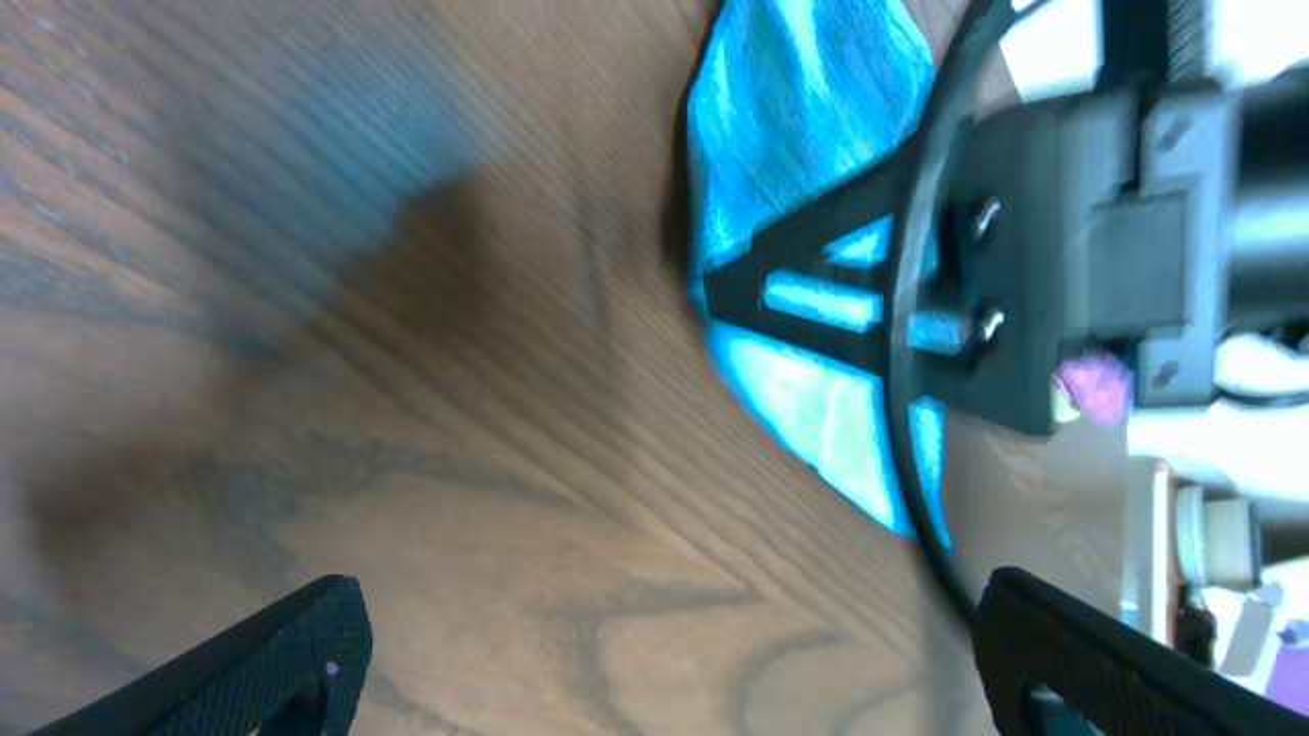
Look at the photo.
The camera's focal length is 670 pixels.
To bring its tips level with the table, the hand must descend 106 millimeters.
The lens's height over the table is 174 millimeters.
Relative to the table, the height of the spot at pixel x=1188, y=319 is 160 millimeters.
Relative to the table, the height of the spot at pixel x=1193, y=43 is 163 millimeters.
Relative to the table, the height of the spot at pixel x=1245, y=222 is 168 millimeters.
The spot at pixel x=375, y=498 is 0 millimeters above the table.
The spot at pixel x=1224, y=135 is 166 millimeters above the table.
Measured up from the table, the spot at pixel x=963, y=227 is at 125 millimeters.
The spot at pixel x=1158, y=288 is 156 millimeters above the table.
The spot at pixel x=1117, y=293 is 150 millimeters above the table.
